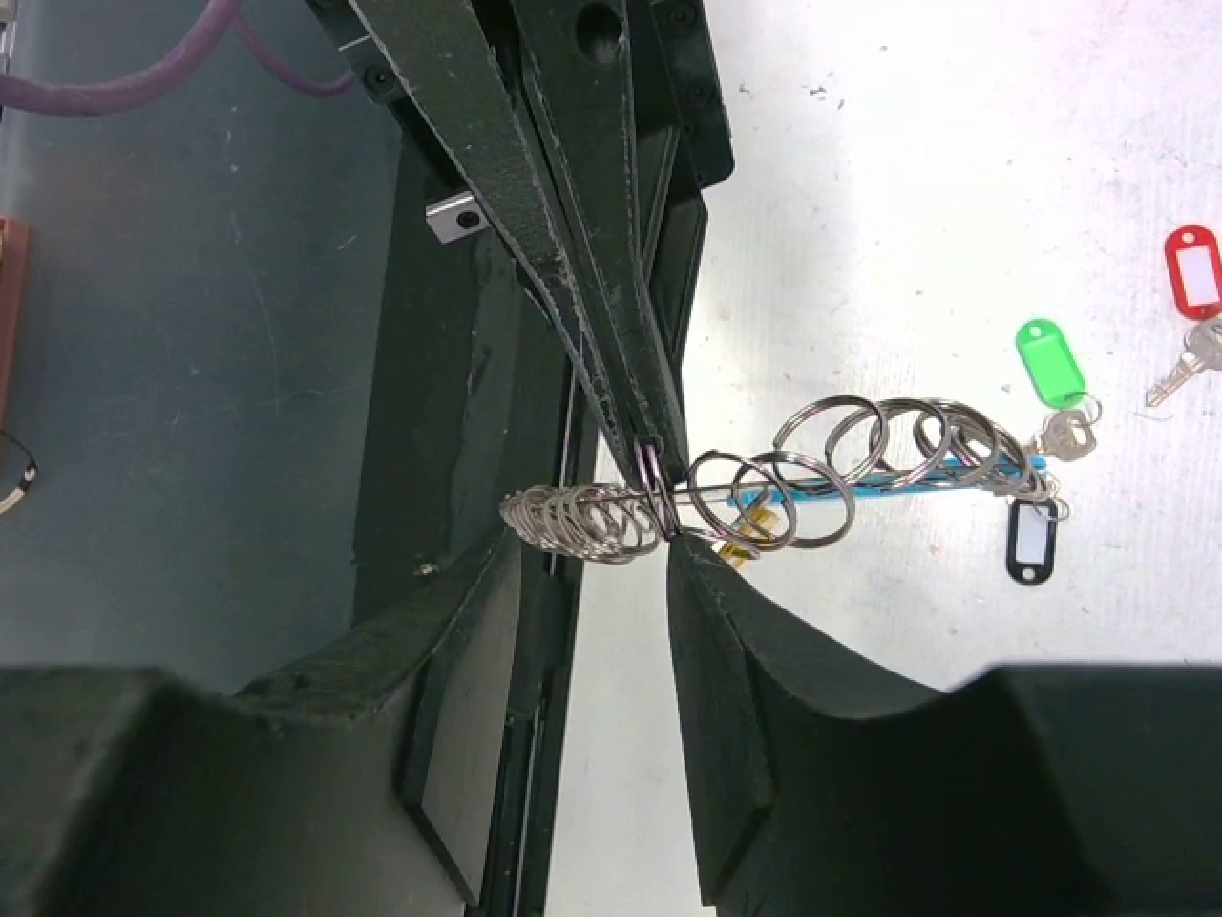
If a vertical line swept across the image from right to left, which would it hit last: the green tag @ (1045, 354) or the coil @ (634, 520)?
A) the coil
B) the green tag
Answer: A
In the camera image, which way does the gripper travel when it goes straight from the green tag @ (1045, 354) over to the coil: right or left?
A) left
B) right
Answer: A
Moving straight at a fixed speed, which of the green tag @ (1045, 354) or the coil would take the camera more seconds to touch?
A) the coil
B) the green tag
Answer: B
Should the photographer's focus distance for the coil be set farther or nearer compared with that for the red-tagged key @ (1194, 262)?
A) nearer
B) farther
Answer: A
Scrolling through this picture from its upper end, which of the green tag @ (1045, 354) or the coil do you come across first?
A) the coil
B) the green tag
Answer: B
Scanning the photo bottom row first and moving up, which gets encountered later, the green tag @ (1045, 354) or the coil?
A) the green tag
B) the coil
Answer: A
